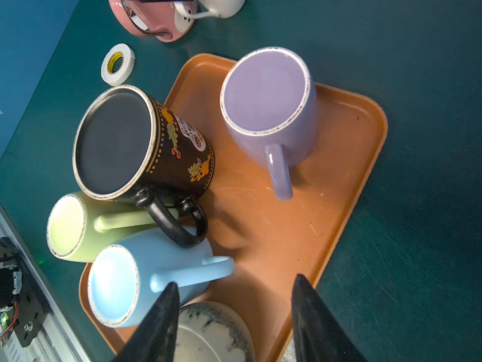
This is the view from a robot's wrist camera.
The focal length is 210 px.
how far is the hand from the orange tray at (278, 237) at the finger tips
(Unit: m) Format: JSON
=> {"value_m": 0.145}
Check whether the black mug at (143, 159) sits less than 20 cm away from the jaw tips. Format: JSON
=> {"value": true}
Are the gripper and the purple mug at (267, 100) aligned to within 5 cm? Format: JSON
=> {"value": false}
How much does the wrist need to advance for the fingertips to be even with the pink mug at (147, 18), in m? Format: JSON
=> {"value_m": 0.278}
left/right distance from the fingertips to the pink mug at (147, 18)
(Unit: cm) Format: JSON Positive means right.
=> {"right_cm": -10.7}
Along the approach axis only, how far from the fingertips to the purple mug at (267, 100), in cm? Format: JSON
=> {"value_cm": 11.1}
